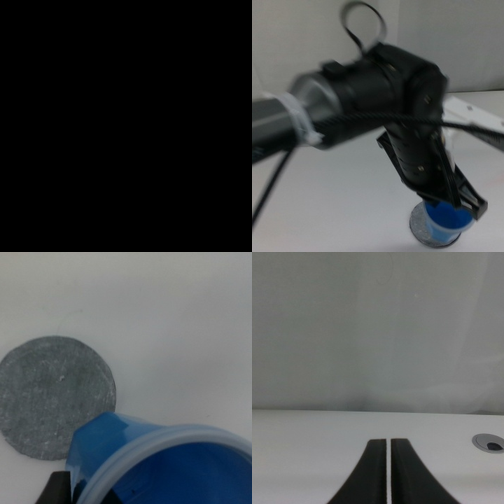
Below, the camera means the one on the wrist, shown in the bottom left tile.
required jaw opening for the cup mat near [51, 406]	86 mm
